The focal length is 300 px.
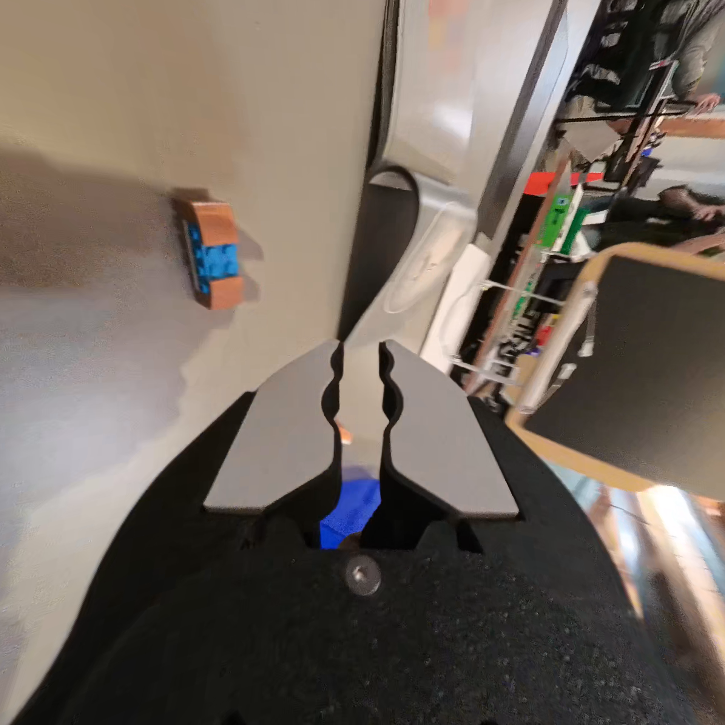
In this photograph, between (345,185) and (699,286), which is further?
(699,286)

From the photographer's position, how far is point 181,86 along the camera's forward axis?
11.8 centimetres

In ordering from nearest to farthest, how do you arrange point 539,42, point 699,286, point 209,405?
point 209,405 → point 539,42 → point 699,286

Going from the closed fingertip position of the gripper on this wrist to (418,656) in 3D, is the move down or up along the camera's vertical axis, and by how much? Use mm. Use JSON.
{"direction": "down", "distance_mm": 49}

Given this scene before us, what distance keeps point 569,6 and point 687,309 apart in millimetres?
405

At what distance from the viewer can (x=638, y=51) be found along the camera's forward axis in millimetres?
2509

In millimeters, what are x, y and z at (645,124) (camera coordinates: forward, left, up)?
(3018, -2812, 2359)

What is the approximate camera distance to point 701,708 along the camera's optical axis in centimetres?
188.3

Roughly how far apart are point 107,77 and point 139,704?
0.163 meters

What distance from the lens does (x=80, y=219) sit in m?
0.111

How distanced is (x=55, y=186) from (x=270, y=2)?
0.384 ft

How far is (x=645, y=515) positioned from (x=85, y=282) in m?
5.495

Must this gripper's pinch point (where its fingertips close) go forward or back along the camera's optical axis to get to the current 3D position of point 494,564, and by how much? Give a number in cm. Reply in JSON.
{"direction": "back", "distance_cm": 9.3}

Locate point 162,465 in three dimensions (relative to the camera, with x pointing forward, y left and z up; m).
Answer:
(0.183, 0.120, -0.062)

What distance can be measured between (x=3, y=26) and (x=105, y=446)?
0.153 metres

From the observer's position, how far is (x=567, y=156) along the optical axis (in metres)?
4.324

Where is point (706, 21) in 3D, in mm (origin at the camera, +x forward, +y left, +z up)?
(2211, -2501, 2477)

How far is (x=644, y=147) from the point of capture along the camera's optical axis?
168.32 inches

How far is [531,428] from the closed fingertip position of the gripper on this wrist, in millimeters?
471

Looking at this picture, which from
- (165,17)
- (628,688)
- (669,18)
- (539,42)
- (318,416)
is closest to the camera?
(628,688)

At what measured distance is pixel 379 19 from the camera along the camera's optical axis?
174 mm

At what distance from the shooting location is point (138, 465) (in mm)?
170

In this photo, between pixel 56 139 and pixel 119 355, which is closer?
pixel 56 139

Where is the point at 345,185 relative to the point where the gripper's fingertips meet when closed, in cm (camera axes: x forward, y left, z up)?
(6.1, 1.1, 11.1)

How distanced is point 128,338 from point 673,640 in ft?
12.779

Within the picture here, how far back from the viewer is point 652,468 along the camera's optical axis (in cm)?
46.2

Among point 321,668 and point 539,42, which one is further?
point 539,42
